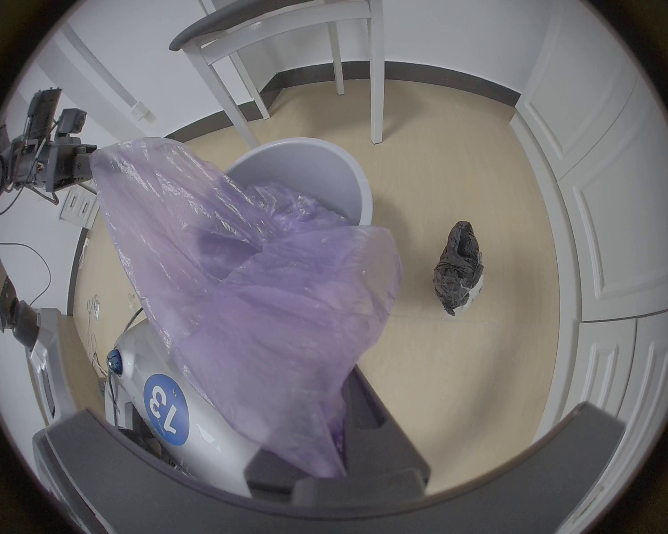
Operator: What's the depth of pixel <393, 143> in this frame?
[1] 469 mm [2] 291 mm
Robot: [1] 469 mm
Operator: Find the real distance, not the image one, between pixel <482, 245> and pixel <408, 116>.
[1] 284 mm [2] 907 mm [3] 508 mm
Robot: [3] 508 mm
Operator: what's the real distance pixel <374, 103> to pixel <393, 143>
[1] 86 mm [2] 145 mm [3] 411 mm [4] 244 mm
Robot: [2] 145 mm
